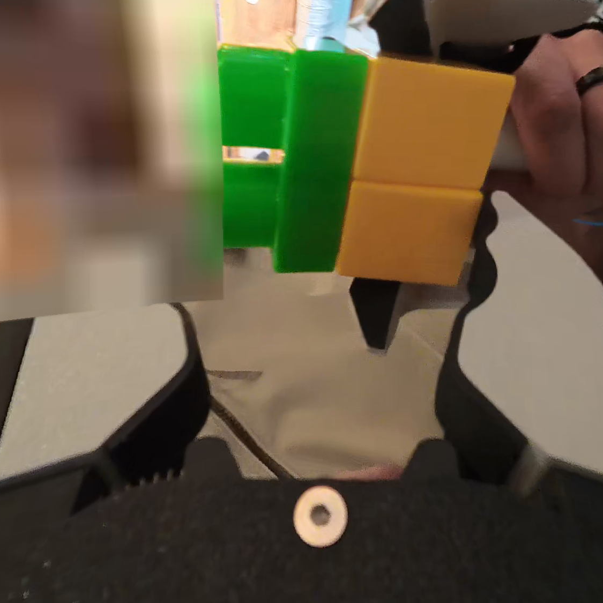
- closer one (the spot at pixel column 343, row 44, the spot at pixel column 549, row 355): spot at pixel column 549, row 355
- closer one (the spot at pixel column 535, row 126, the spot at pixel column 332, row 21): spot at pixel column 535, row 126
- closer one (the spot at pixel column 255, row 194, the spot at pixel column 594, row 175): spot at pixel column 255, row 194
- lens-to-spot at pixel column 272, row 387 distance (m): 0.31
